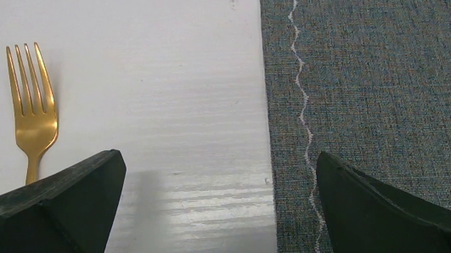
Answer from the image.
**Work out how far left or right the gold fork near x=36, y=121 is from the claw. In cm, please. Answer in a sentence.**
The left-right offset of the gold fork near x=36, y=121 with respect to the end effector is 11.0 cm left.

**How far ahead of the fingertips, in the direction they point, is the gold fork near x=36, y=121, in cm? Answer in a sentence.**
Looking down the gripper's axis, the fingertips are behind the gold fork near x=36, y=121 by 3.9 cm.

